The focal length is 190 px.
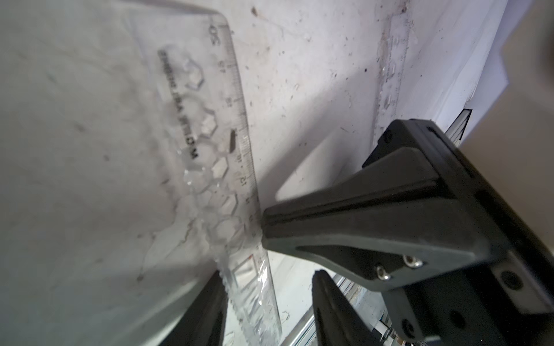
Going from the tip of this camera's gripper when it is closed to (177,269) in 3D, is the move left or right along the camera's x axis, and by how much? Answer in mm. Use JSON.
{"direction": "left", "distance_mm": 38}

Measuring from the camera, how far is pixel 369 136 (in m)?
0.15

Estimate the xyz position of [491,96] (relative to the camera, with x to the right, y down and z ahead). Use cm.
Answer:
(47.8, -15.2, 42.3)

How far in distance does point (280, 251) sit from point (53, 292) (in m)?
0.08

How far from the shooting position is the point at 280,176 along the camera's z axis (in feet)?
0.33

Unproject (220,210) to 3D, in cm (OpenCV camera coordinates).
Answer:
(-2.2, 1.6, 8.1)

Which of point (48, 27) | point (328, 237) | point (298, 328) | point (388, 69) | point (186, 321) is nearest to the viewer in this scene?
point (48, 27)

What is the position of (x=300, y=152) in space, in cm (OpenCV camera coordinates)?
(1.5, -0.9, 10.4)

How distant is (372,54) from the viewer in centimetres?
11.7

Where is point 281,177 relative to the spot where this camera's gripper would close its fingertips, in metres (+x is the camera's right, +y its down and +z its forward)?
(0.005, -0.047, 0.006)

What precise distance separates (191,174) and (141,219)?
2.0 cm

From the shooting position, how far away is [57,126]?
0.04 meters

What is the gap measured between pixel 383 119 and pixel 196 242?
6.32 inches

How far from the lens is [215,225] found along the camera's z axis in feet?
0.27

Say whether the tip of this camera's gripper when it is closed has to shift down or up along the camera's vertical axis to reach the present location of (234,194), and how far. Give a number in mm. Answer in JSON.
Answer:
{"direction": "up", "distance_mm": 41}

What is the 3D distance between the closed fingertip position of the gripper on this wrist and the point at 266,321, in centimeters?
6.9

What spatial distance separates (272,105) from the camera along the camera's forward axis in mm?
81

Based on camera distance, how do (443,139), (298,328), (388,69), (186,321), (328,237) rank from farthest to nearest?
(298,328)
(388,69)
(443,139)
(328,237)
(186,321)

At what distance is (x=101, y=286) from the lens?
62mm

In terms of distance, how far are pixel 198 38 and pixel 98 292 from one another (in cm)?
8.1

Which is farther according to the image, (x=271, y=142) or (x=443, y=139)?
(x=443, y=139)

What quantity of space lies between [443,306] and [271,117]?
11.6cm

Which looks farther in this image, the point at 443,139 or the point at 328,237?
the point at 443,139

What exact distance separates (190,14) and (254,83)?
27 millimetres

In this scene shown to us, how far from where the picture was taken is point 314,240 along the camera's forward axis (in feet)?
0.28

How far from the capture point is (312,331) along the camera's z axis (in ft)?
0.74

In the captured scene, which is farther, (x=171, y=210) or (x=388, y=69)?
(x=388, y=69)
